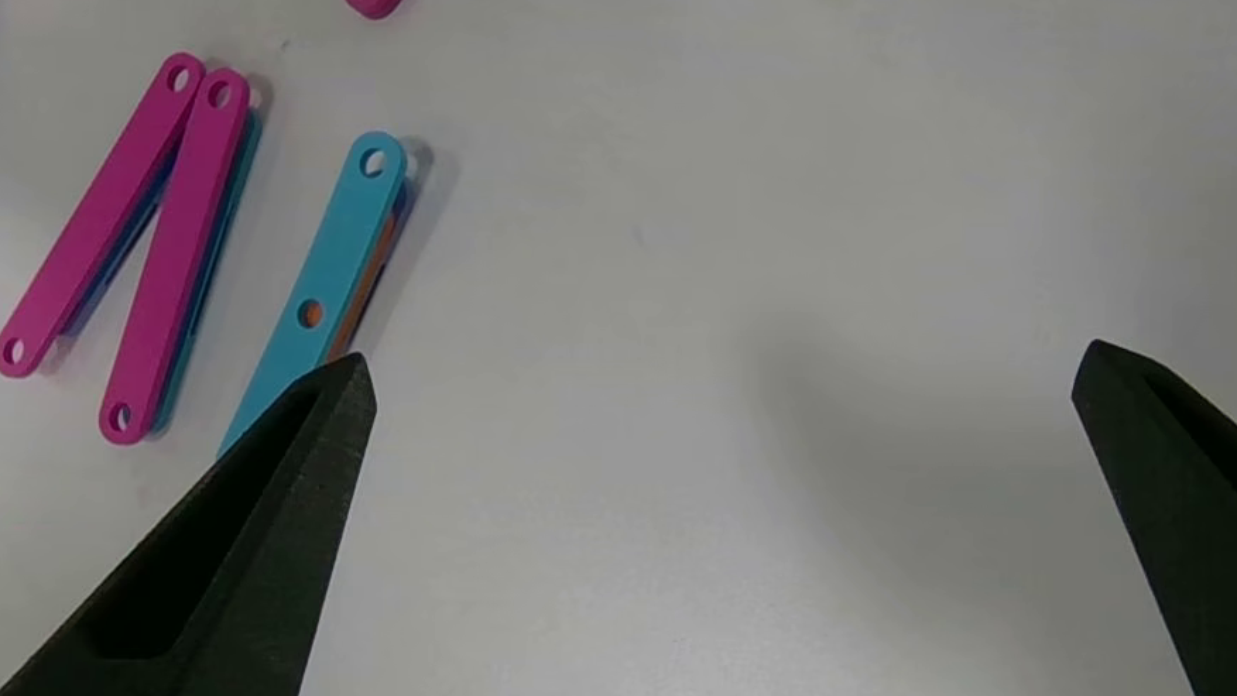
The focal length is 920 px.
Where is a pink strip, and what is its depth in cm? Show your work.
Location: (141, 153)
Edges: (7, 374), (197, 60)
Apparent size = sqrt((197 - 7)^2 + (374 - 60)^2) = 367 px
Physical size ≈ 12.9 cm
Distance from the camera = focal length * physical size / apparent size = 920 * 12.9 / 367 = 32.3 cm
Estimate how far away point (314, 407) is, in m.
0.109
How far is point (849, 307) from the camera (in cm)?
24.2
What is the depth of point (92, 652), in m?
0.076
